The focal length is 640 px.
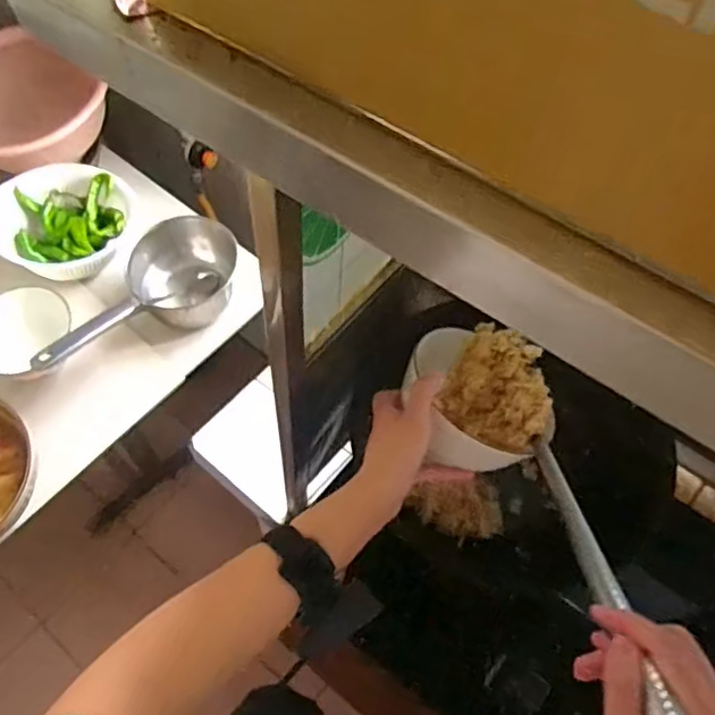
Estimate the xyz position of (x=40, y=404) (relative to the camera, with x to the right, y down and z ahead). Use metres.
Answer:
(-0.441, 0.065, 0.844)

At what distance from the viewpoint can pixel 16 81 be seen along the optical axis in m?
1.060

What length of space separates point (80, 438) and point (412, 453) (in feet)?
1.755

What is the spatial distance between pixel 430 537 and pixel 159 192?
0.723 meters

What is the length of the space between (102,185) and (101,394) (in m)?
0.321

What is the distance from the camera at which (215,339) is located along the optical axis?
0.914 m

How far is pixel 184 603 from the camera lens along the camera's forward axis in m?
0.400

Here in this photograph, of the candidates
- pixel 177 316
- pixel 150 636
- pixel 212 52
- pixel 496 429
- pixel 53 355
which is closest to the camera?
pixel 212 52

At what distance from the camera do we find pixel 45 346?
0.812m

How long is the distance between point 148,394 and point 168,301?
0.485 feet

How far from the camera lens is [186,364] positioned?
898 millimetres

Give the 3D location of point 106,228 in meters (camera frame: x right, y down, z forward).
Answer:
(-0.375, -0.190, 0.938)

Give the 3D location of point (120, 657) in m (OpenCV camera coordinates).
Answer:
(-0.148, 0.188, 0.369)

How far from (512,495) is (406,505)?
129mm

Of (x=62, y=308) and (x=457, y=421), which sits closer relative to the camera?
(x=457, y=421)

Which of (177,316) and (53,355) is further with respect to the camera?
(177,316)

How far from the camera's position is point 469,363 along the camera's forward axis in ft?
1.873

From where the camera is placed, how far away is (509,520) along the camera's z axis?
727mm

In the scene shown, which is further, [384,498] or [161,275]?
[161,275]

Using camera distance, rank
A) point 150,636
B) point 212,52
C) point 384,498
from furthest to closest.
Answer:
point 384,498 > point 150,636 > point 212,52

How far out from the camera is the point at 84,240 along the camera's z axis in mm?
941

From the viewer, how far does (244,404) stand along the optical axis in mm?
946

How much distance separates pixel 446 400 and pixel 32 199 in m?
0.734
